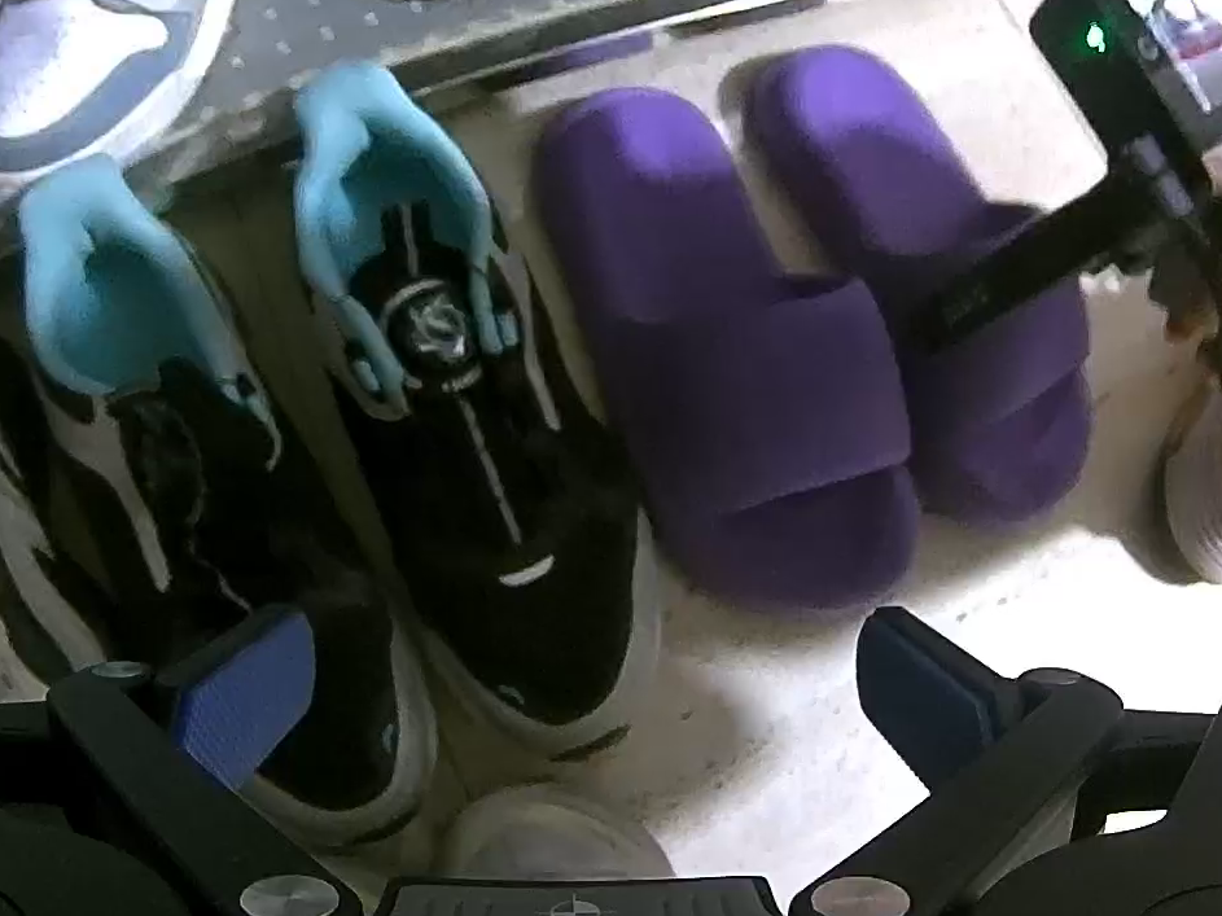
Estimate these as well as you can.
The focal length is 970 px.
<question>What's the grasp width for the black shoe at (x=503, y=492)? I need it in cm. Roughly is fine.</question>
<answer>8</answer>
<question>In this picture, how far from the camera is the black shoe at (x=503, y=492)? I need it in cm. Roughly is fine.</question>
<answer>32</answer>
